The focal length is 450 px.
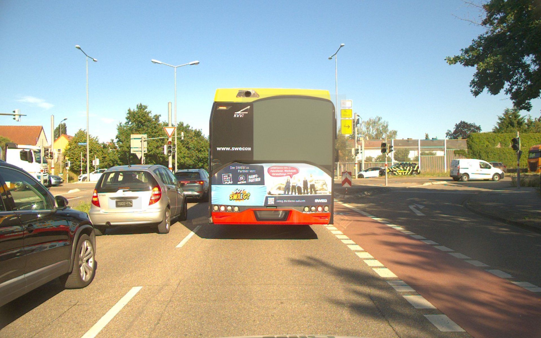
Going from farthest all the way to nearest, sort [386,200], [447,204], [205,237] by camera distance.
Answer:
[386,200] → [447,204] → [205,237]

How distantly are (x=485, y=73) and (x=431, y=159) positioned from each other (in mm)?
53948

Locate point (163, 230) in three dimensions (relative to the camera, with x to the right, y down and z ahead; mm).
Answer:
(-2591, 1427, 10578)

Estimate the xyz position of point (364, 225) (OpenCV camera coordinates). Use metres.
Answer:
(2.39, 1.52, 12.14)

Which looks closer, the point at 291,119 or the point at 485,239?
the point at 291,119

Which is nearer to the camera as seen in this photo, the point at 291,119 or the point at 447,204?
the point at 291,119

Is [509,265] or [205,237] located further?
[205,237]

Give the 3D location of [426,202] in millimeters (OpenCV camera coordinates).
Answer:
(6678, 1502, 20021)

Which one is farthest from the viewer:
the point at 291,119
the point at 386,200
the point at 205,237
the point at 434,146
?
the point at 434,146

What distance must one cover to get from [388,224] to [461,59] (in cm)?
586

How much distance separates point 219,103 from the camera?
29.7 ft

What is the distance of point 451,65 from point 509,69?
1.79m

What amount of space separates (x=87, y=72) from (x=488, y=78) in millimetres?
39274

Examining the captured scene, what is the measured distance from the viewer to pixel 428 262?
7511 millimetres

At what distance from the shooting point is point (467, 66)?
1474 cm

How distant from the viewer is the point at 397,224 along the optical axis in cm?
1252

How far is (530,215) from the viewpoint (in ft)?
43.7

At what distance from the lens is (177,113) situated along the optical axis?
32811 mm

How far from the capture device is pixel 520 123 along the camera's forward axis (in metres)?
75.1

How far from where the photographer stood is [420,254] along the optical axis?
26.9ft

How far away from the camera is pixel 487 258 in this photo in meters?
7.91

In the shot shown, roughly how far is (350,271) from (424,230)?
5.30 m

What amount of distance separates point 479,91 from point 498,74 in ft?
2.80
